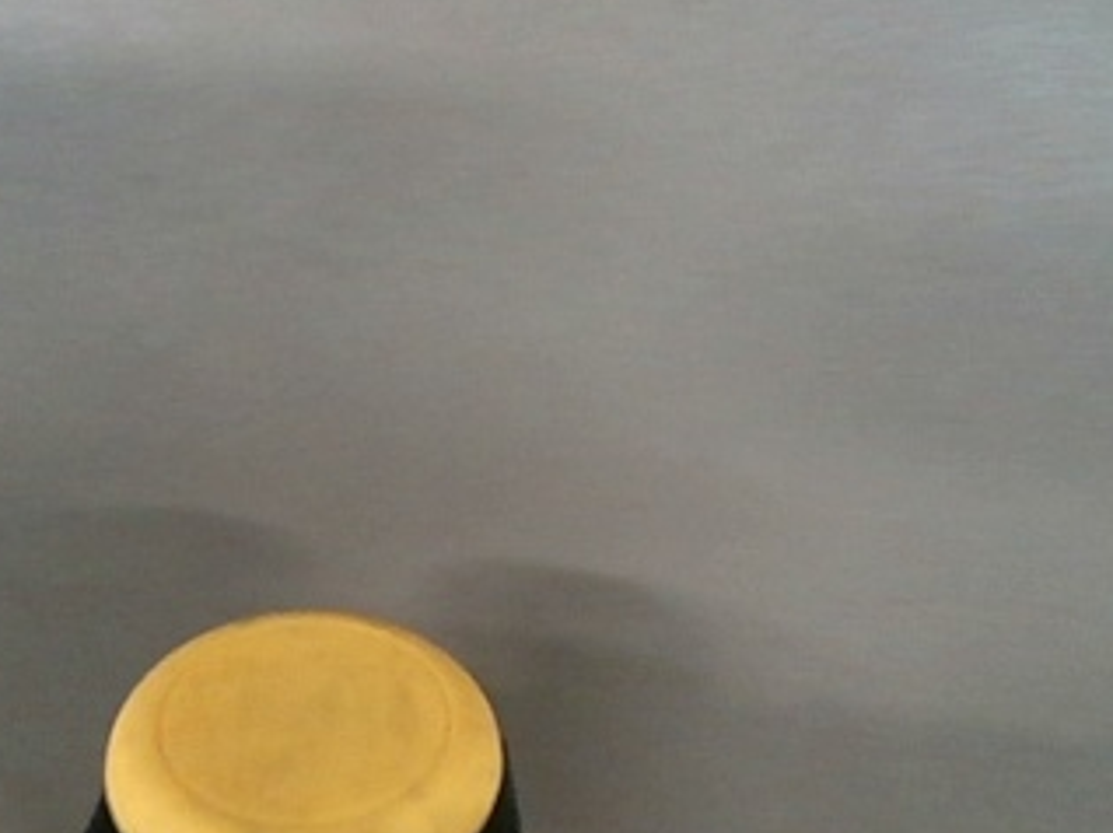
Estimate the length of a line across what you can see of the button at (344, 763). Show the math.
Physical size ≈ 3.8 cm
Endpoints: (106, 763), (502, 763)
Apparent size = 502 - 106 = 396 px
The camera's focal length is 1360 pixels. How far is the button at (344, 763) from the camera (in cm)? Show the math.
Depth = focal length · physical size / apparent size = 1360 · 3.8 / 396 = 13.1 cm
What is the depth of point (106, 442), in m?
0.180
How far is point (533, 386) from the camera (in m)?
0.170
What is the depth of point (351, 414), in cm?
17.3
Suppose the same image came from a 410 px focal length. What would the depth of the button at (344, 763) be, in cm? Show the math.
Depth = focal length · physical size / apparent size = 410 · 3.8 / 396 = 3.9 cm
